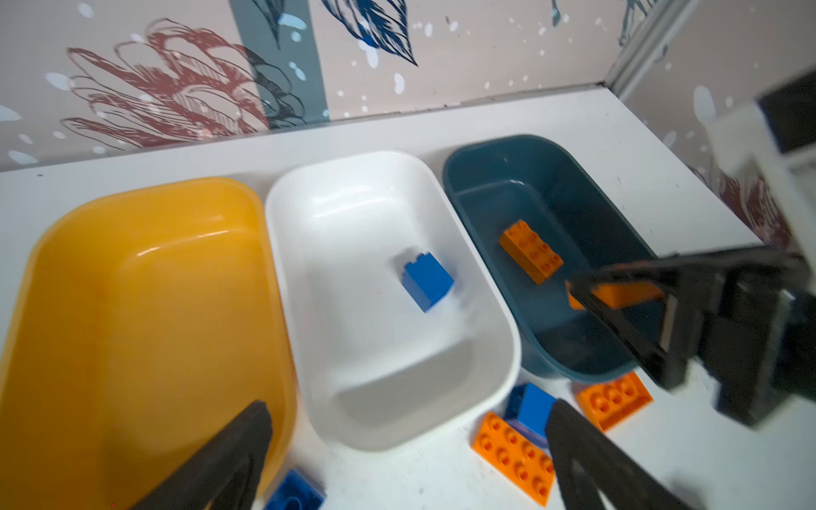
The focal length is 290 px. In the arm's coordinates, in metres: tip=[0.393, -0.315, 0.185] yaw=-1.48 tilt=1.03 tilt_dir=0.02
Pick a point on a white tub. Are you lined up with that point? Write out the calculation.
White tub: at (353, 211)
Where the gripper would land if lowered vertically: (380, 431)
Gap right in the picture: about -0.040 m
Gap up in the picture: about 0.204 m
Picture right, in the arm's axes = (cos(yaw), sin(yaw)) = (cos(-1.48), sin(-1.48)) = (0.091, -0.996)
Picture up, in the arm's axes = (-sin(yaw), cos(yaw)) = (0.996, 0.091)
Move = gap right * picture right + gap up * picture up = -0.040 * (0.091, -0.996) + 0.204 * (0.996, 0.091) = (0.200, 0.058) m
Goal = tip + move = (0.393, -0.315) + (0.200, 0.058) = (0.593, -0.257) m
Length of the move = sqrt(0.200^2 + 0.058^2) = 0.208 m
Lined up (within 0.02 m)? 0.208 >= 0.02, so no
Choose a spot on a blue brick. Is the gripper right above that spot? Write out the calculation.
Blue brick: at (428, 279)
Where the gripper would land if lowered vertically: (380, 431)
Gap right in the picture: about 0.038 m
Gap up in the picture: about 0.114 m
Picture right, in the arm's axes = (cos(yaw), sin(yaw)) = (cos(-1.48), sin(-1.48)) = (0.091, -0.996)
Picture up, in the arm's axes = (-sin(yaw), cos(yaw)) = (0.996, 0.091)
Move = gap right * picture right + gap up * picture up = 0.038 * (0.091, -0.996) + 0.114 * (0.996, 0.091) = (0.117, -0.027) m
Goal = tip + move = (0.393, -0.315) + (0.117, -0.027) = (0.510, -0.342) m
Length of the move = sqrt(0.117^2 + (-0.027)^2) = 0.120 m
Lined up (within 0.02 m)? 0.120 >= 0.02, so no
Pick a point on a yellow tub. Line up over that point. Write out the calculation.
Yellow tub: at (177, 247)
Where the gripper would land if lowered vertically: (380, 431)
Gap right in the picture: about -0.211 m
Gap up in the picture: about 0.150 m
Picture right, in the arm's axes = (cos(yaw), sin(yaw)) = (cos(-1.48), sin(-1.48)) = (0.091, -0.996)
Picture up, in the arm's axes = (-sin(yaw), cos(yaw)) = (0.996, 0.091)
Move = gap right * picture right + gap up * picture up = -0.211 * (0.091, -0.996) + 0.150 * (0.996, 0.091) = (0.130, 0.224) m
Goal = tip + move = (0.393, -0.315) + (0.130, 0.224) = (0.523, -0.091) m
Length of the move = sqrt(0.130^2 + 0.224^2) = 0.259 m
Lined up to begin with (within 0.02 m)? 0.259 >= 0.02, so no
